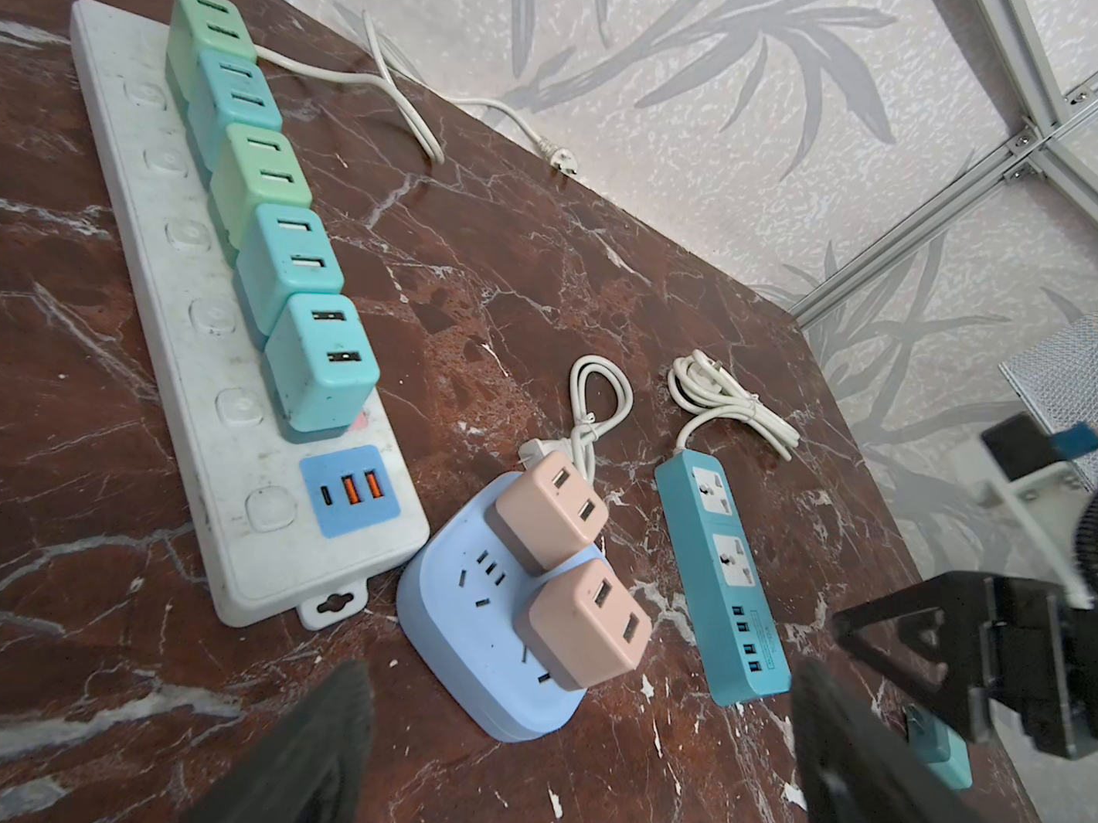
Q: In camera terms, the target is the teal plug @ (317,352): what left/right, up/down and forward/back move should the charger @ (735,630) make to get there?
A: left 19.6 cm, up 15.5 cm and back 13.8 cm
Q: Is the teal plug too wide for fingers limited to a 1.9 cm opening? Return a boolean.
A: true
